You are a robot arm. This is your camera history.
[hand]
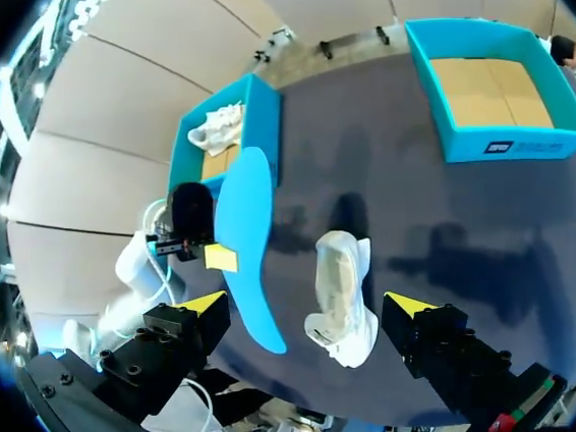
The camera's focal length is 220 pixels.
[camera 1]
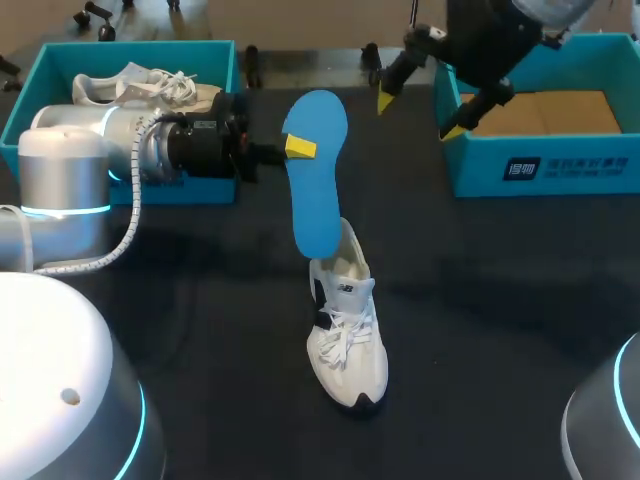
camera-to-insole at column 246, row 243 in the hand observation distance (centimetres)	21
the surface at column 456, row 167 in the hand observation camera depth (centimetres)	32
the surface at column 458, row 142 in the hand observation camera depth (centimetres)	24
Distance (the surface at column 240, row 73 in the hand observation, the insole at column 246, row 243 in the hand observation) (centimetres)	236
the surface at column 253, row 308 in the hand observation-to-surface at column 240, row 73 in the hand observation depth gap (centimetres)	169
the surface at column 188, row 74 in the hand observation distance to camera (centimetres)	153
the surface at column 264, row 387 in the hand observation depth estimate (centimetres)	52
